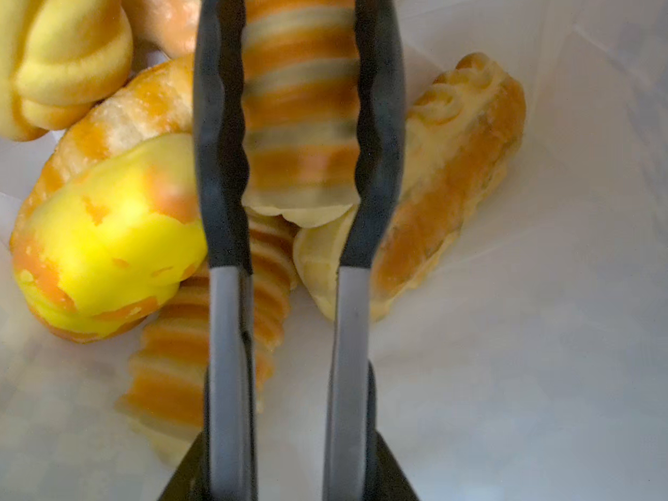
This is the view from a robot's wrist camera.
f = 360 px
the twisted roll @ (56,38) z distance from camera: 4.8 inches
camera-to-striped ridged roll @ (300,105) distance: 4.5 inches
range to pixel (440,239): 7.4 inches
